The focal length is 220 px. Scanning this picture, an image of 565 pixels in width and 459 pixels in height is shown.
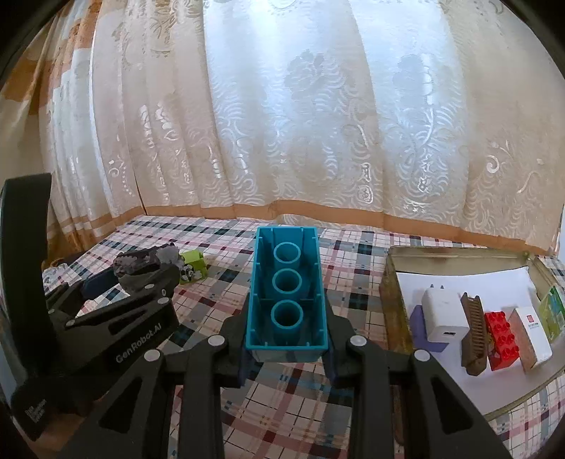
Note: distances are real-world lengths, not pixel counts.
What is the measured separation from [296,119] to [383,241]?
0.796 ft

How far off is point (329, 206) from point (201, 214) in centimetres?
28.0

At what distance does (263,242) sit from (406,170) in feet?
0.915

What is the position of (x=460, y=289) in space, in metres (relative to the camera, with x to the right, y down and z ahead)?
(0.219, 0.057, 0.200)

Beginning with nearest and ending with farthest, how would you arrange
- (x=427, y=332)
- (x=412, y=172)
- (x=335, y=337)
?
1. (x=335, y=337)
2. (x=427, y=332)
3. (x=412, y=172)

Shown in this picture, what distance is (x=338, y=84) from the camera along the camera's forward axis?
235 mm

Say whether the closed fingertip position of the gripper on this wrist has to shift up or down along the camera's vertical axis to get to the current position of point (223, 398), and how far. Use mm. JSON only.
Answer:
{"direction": "down", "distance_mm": 90}

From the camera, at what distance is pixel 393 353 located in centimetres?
7.0

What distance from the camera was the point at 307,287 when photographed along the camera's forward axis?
10.7 cm

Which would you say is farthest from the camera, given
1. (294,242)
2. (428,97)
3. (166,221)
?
(166,221)

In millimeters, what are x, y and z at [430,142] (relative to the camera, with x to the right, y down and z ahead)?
(209, -144, 234)

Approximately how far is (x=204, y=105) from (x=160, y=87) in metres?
0.140

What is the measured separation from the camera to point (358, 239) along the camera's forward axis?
331 mm

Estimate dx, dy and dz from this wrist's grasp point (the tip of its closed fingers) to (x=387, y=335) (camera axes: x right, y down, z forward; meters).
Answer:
(0.097, 0.052, 0.048)

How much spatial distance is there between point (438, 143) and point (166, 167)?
524 mm

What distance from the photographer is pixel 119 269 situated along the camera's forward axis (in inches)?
5.76

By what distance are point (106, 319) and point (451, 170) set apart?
41.1 cm

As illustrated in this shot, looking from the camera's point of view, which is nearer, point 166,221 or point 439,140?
point 439,140

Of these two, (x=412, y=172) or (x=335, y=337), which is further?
(x=412, y=172)

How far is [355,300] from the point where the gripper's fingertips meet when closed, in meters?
0.127

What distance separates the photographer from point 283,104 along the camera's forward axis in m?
0.311

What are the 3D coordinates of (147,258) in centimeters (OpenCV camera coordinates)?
(-11.8, 1.3, 15.8)

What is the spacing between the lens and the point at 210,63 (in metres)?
0.254

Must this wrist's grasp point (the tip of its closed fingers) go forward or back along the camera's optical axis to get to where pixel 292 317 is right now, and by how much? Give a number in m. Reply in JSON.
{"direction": "back", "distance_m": 0.035}

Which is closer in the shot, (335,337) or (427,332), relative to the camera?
(335,337)

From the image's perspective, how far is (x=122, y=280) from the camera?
13.7 centimetres

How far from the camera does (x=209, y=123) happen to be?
0.327 m
